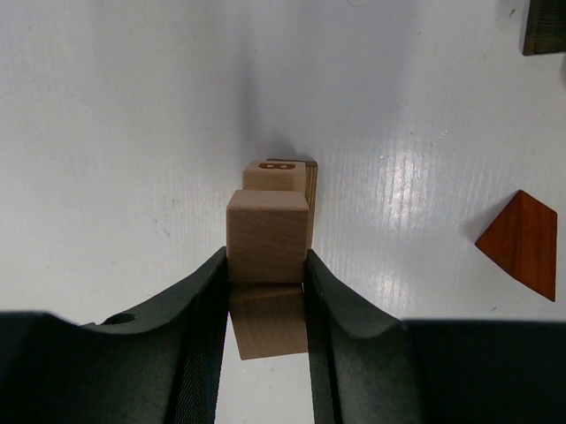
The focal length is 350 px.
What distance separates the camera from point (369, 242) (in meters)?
0.218

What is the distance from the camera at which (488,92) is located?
7.33 inches

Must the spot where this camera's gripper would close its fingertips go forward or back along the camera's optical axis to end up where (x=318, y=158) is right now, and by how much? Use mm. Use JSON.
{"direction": "forward", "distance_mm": 53}

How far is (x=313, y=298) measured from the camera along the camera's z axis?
104mm

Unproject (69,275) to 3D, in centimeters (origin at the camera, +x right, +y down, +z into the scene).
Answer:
(-14.7, 4.2, 23.7)

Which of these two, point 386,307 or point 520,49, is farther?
point 386,307

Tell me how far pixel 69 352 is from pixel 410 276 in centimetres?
21.4

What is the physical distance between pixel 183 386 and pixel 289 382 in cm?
20.1

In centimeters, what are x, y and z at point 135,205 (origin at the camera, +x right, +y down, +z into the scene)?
(-9.2, -0.6, 21.8)

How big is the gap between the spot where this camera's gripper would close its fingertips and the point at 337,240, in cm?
8.0

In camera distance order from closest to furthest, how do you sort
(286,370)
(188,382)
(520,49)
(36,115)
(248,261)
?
(188,382)
(248,261)
(520,49)
(36,115)
(286,370)

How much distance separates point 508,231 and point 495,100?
74mm

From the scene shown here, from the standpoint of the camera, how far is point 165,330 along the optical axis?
0.067 meters

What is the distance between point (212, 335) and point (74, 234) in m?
0.168

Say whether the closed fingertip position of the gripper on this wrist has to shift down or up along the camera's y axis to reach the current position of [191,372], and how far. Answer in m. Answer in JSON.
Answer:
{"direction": "down", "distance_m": 0.021}

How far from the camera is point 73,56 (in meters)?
0.191

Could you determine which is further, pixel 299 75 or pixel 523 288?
pixel 523 288

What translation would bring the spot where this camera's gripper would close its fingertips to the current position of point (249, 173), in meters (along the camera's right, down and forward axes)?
(-0.009, -0.036, 0.009)

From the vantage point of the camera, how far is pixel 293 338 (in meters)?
0.138

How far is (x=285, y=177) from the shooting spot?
15.8 cm

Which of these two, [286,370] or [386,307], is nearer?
[386,307]

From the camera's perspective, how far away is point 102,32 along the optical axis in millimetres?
186

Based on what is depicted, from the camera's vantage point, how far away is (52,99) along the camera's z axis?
0.199 meters

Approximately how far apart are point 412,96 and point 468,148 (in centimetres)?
4.5

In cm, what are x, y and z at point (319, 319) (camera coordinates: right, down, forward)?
(0.9, 2.6, 8.5)

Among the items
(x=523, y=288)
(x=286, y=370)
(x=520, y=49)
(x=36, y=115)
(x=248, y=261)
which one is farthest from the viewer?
(x=286, y=370)

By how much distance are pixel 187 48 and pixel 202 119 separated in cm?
3.8
